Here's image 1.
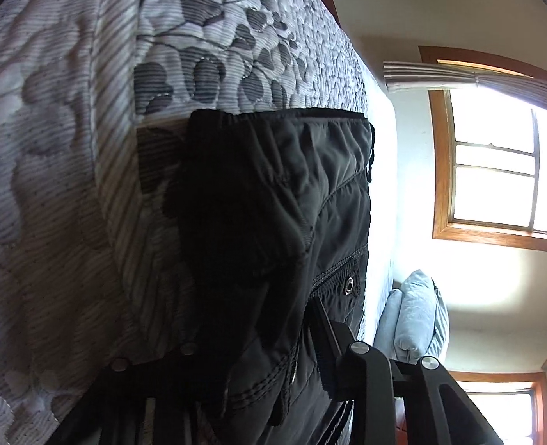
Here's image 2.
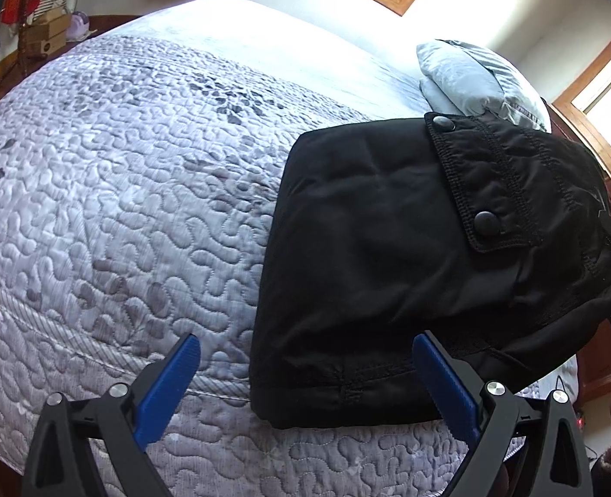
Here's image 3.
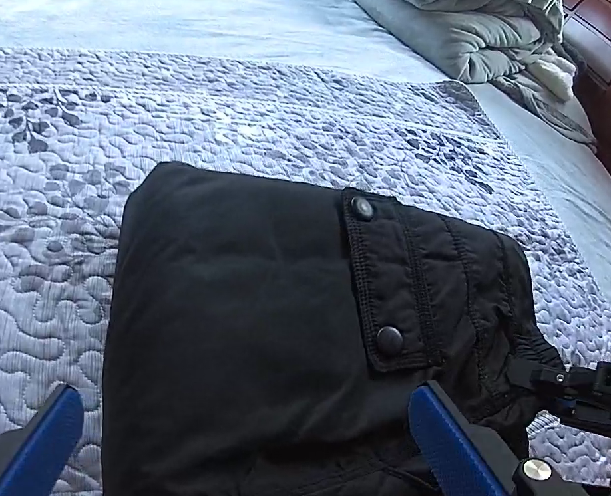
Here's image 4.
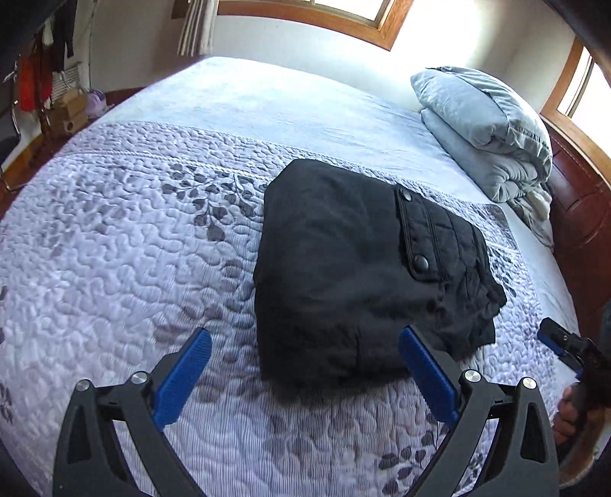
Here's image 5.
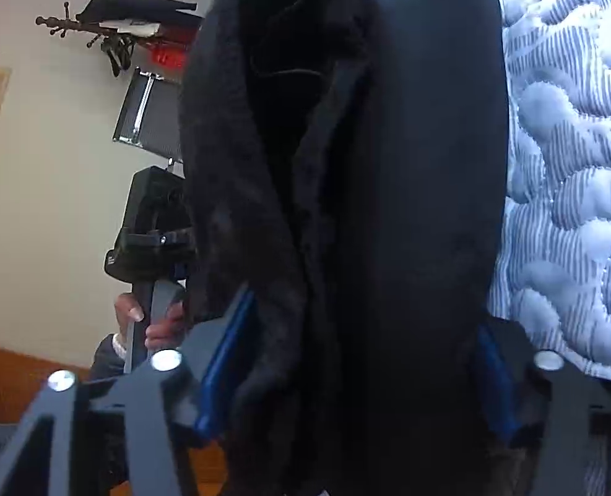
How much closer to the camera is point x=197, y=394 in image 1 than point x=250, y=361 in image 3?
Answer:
13.2 cm.
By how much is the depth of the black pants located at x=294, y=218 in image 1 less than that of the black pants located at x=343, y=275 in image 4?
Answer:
9.9 cm.
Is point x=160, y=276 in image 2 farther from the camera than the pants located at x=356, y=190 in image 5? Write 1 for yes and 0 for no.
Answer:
1
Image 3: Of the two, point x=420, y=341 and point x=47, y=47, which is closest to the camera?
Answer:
Point x=420, y=341.
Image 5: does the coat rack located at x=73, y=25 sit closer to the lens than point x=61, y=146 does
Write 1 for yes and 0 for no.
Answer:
1
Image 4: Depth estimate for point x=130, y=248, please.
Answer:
Approximately 21.9 cm.
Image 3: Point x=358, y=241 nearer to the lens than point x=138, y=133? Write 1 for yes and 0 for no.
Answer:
1
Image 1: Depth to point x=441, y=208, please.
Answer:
Approximately 170.8 cm.
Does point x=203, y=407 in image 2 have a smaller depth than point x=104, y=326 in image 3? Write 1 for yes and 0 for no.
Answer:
1
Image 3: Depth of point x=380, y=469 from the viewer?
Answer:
Approximately 19.1 cm.
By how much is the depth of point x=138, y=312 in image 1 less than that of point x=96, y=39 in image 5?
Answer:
179.7 cm.
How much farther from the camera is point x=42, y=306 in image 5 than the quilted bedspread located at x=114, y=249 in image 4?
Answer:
206.2 cm.
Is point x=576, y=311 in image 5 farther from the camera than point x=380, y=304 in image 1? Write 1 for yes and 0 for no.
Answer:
0
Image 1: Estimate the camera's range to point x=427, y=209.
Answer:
Approximately 176.6 cm.
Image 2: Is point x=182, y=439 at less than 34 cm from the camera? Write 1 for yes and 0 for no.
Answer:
1
